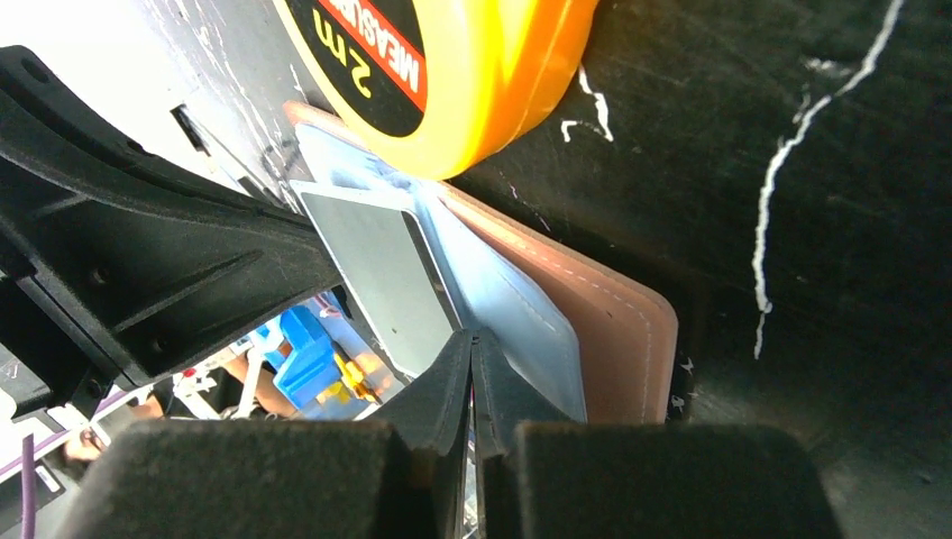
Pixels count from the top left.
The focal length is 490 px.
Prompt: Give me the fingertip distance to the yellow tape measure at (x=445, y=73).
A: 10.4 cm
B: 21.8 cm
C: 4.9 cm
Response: A

